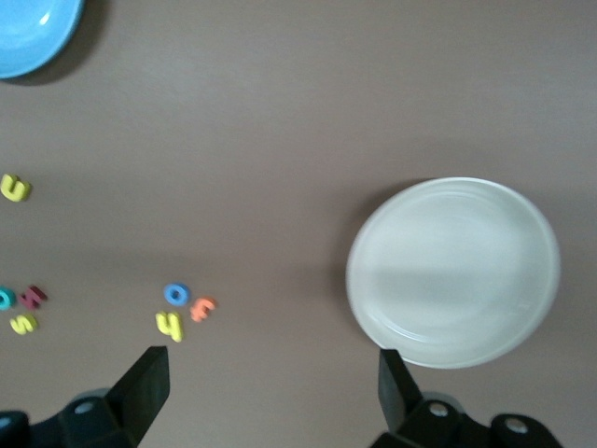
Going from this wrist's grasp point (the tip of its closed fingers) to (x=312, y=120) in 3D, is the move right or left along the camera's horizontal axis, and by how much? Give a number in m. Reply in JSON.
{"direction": "right", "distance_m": 0.023}

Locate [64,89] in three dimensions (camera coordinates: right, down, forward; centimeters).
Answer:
(-24.0, -13.9, 36.4)

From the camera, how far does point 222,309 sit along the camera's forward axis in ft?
1.336

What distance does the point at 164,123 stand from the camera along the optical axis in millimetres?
364

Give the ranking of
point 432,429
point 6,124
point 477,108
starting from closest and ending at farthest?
1. point 432,429
2. point 477,108
3. point 6,124

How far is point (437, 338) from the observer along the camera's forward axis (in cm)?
38.8

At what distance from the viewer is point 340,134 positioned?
0.352m

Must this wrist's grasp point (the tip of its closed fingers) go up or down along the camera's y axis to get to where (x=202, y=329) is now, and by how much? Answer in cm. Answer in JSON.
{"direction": "down", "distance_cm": 6.1}

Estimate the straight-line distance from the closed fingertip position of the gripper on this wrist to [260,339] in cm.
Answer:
26.1

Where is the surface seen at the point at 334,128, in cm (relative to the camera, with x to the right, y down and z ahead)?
(3.3, -9.5, 35.1)

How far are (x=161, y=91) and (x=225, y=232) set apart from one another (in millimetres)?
155

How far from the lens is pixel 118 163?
0.377 metres

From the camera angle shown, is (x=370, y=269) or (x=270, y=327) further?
(x=270, y=327)

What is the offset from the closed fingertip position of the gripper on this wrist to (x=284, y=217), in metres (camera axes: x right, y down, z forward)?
(-0.006, -0.069, 0.212)

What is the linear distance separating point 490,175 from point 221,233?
27.8cm

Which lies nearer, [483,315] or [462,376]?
[483,315]

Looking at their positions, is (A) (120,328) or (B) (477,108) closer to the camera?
(B) (477,108)

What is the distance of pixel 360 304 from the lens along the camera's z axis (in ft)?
1.231

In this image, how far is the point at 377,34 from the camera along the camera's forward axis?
1.079 ft

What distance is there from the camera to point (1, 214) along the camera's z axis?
0.401 meters

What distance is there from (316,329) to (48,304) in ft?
1.043

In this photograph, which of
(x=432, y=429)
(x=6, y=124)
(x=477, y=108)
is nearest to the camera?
(x=432, y=429)

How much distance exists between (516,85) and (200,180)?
1.041 ft

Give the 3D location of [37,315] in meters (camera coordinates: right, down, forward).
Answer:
(-0.315, 0.107, 0.429)

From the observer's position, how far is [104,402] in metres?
0.109

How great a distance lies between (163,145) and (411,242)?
0.892ft

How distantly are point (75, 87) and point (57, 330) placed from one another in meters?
0.284
